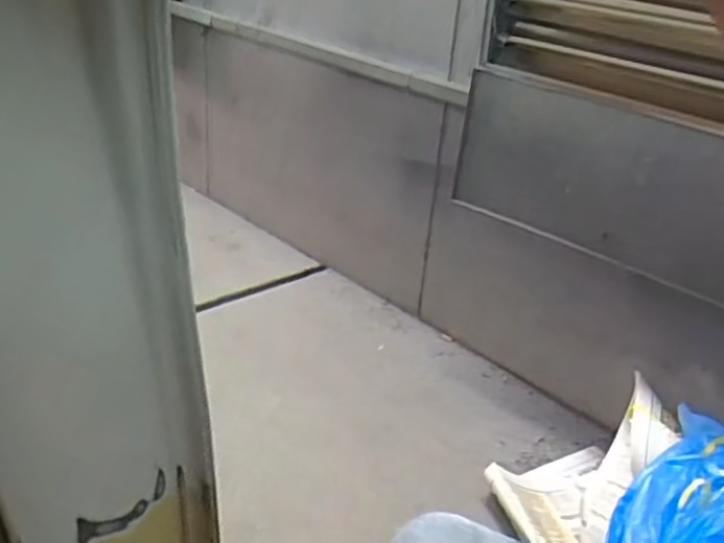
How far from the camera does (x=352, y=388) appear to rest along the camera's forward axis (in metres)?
1.379

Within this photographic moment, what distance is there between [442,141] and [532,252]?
0.901 ft

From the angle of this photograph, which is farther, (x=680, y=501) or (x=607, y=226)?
(x=607, y=226)

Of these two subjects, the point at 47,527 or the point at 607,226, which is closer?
the point at 47,527

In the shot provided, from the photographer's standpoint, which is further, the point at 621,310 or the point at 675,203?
the point at 621,310

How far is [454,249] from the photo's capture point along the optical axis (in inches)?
55.25

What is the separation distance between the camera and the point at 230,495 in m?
1.158

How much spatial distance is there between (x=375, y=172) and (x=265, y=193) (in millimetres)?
400

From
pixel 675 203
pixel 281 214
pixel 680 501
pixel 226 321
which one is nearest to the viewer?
pixel 680 501

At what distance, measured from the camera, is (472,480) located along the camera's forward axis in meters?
1.202

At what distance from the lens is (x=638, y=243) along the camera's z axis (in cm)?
115.1

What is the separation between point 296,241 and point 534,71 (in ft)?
2.607

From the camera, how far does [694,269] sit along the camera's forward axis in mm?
1096

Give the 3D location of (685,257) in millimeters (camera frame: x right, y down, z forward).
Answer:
(506, -22, 1102)

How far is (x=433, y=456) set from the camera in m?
1.238

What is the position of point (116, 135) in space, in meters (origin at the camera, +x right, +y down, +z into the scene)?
(-0.101, -0.056, 0.303)

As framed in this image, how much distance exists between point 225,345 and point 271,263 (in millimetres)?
341

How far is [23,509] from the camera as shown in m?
0.353

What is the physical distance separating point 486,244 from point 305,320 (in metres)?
0.444

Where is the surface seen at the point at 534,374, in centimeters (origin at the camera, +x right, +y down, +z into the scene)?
(34.7, 20.7, 143.6)

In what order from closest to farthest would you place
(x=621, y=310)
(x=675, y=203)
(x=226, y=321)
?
(x=675, y=203) → (x=621, y=310) → (x=226, y=321)

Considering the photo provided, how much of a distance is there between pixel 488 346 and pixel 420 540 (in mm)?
975

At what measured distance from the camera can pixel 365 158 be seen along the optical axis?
1.537 metres
